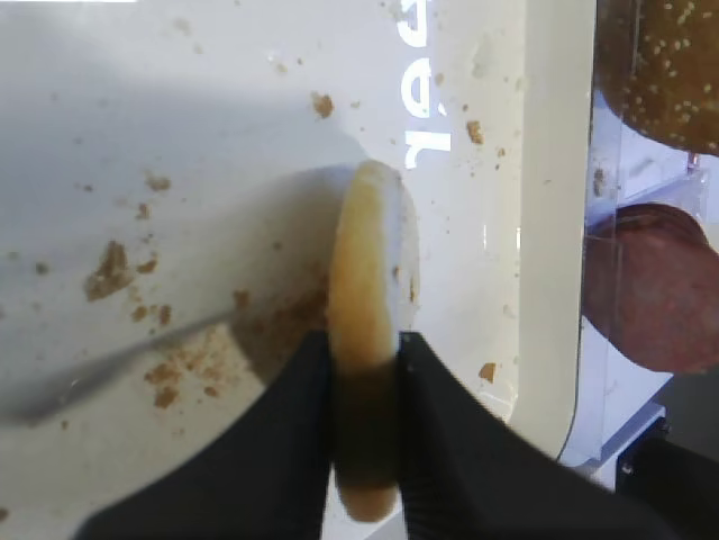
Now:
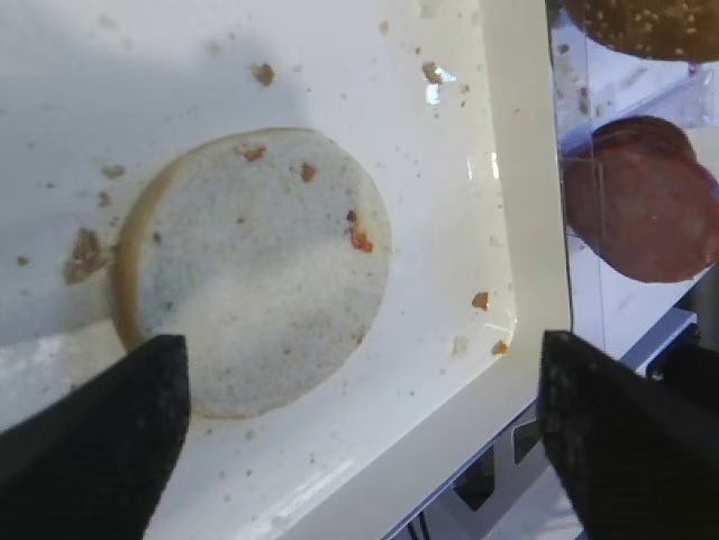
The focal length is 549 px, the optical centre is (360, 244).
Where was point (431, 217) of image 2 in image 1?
[454, 277]
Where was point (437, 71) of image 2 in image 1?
[479, 131]
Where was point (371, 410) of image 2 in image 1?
hidden
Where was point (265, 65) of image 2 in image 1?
[326, 97]
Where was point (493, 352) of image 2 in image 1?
hidden
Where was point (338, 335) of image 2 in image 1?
hidden
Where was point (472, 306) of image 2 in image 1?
[479, 377]
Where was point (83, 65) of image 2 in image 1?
[148, 65]
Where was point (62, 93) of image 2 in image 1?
[121, 91]
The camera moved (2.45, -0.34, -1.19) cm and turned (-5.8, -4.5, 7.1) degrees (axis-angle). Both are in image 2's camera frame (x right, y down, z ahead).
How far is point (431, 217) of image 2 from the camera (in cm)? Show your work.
Match in image 1: (454, 277)
Lens distortion: small
Corrected for the turn = (454, 277) rotated by (5.8, 4.5, -7.1) degrees = (499, 207)
Shift in x = 499 − 431 = 68 px
Pixels from centre = 499 − 360 = 139 px
Depth = (focal length × move right − pixels from centre × move ahead) ÷ shift = (549 × 2.45 − 139 × (-1.19)) ÷ 68 = (1345.05 − (-165.41)) ÷ 68 = 1510.46 ÷ 68 = 22.2 cm
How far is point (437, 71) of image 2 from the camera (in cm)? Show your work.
Match in image 1: (479, 131)
Lens distortion: small
Corrected for the turn = (479, 131) rotated by (5.8, 4.5, -7.1) degrees = (510, 51)
Shift in x = 510 − 437 = 73 px
Pixels from centre = 510 − 360 = 150 px
Depth = (focal length × move right − pixels from centre × move ahead) ÷ shift = (549 × 2.45 − 150 × (-1.19)) ÷ 73 = (1345.05 − (-178.5)) ÷ 73 = 1523.55 ÷ 73 = 20.9 cm
